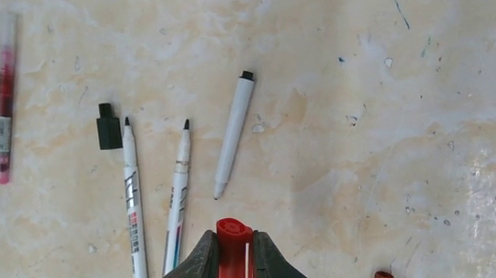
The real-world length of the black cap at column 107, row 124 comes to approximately 0.03 meters.
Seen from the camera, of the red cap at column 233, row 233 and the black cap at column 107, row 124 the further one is the black cap.
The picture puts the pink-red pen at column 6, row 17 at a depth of 0.29 meters.
